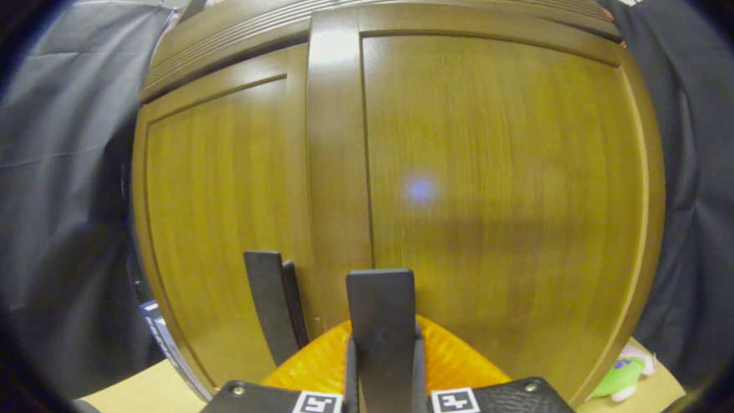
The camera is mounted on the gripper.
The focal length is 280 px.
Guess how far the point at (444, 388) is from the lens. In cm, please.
From the lens, the point at (444, 388) is about 7.3 cm away.

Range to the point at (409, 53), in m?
Seen from the camera, the point at (409, 53) lies at a depth of 0.156 m.

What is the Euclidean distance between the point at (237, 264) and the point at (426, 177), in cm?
From the point at (237, 264) to the point at (426, 177) it is 17.6 cm.

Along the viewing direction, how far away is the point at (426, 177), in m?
The point at (426, 177) sits 0.163 m from the camera.

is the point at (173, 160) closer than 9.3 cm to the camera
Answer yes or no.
No.

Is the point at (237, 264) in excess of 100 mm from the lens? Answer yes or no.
Yes.

